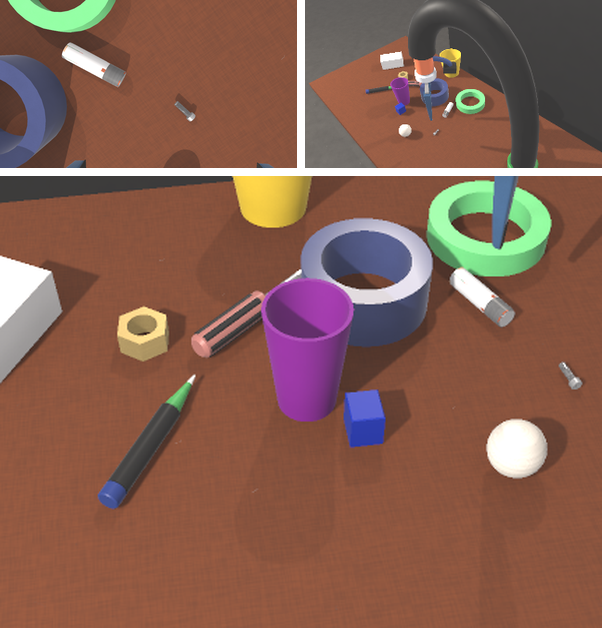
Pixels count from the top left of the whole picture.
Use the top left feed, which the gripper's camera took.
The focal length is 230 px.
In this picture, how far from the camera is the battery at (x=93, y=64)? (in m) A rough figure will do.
~0.22 m.
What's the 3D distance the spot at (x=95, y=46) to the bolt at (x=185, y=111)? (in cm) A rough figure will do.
~12 cm.
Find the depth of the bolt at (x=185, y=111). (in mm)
~240 mm.
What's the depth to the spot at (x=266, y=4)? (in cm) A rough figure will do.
~23 cm.
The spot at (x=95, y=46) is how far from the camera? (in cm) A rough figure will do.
~24 cm.
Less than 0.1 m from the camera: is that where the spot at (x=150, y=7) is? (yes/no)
No.
